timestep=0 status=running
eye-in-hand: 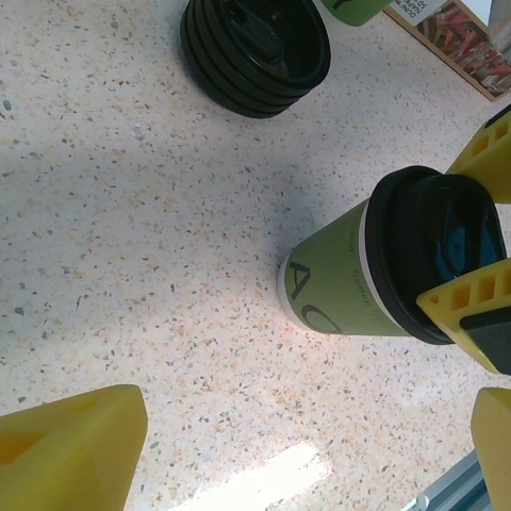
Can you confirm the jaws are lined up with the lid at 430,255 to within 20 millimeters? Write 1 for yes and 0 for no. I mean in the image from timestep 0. 0
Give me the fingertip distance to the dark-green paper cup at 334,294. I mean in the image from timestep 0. 121 millimeters
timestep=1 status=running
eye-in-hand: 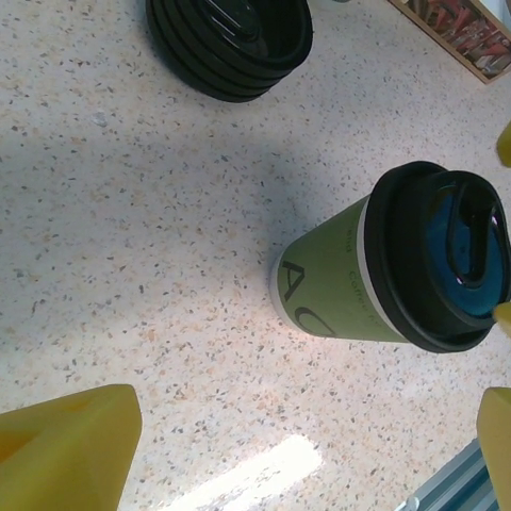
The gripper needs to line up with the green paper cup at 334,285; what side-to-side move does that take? right by 12 millimeters
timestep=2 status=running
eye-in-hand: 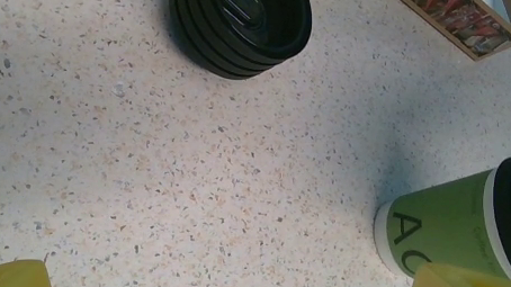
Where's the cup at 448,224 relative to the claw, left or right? right
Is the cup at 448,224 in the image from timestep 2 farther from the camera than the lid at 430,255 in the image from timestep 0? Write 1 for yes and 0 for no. 1
